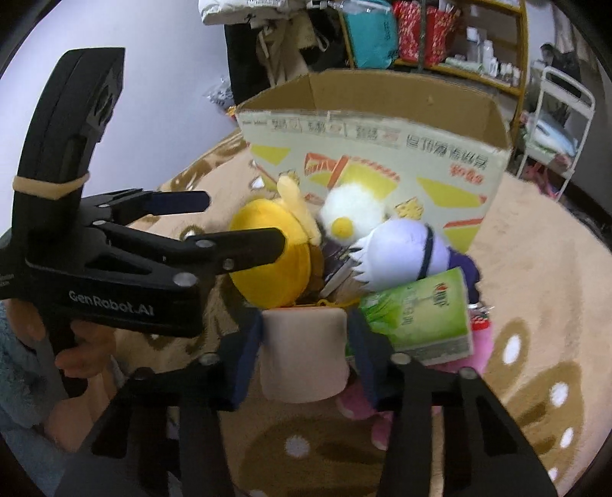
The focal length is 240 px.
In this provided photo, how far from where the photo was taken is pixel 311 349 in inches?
4.24

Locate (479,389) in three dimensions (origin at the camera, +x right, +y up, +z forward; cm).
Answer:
(6.0, -4.6, 5.4)

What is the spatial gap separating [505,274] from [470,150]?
0.425 feet

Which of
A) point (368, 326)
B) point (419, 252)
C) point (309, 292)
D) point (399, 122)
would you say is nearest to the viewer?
point (368, 326)

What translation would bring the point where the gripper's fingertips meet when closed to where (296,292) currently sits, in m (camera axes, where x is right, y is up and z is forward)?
(-0.007, 0.009, 0.035)

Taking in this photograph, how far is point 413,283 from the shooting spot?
13.9 cm

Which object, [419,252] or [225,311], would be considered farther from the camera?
[225,311]

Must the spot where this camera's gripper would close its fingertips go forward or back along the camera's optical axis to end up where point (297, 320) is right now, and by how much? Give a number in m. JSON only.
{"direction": "back", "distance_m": 0.019}

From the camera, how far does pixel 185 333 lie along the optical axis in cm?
6.6

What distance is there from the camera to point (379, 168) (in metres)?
0.168

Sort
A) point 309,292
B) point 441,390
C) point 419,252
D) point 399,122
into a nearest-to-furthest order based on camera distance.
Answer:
1. point 441,390
2. point 399,122
3. point 419,252
4. point 309,292

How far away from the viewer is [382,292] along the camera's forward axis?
0.154 m

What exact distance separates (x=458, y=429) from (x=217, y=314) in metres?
0.215

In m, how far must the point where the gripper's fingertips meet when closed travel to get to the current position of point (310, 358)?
0.027

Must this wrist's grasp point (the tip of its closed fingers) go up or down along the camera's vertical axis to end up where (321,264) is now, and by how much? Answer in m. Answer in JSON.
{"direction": "up", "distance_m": 0.029}

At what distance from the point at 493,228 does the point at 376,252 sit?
15.2cm

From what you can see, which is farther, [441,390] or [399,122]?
[399,122]

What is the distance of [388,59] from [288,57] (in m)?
0.414

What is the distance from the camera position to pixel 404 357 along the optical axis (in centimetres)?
7.7

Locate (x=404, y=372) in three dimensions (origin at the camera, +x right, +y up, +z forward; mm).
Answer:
(34, -40, 68)

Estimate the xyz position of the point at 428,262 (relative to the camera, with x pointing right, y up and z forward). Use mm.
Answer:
(84, -6, 145)

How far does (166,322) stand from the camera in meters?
0.063

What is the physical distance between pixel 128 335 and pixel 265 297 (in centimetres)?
21.3

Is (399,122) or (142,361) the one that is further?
(142,361)

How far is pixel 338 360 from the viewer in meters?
0.114

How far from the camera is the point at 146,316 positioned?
0.200ft
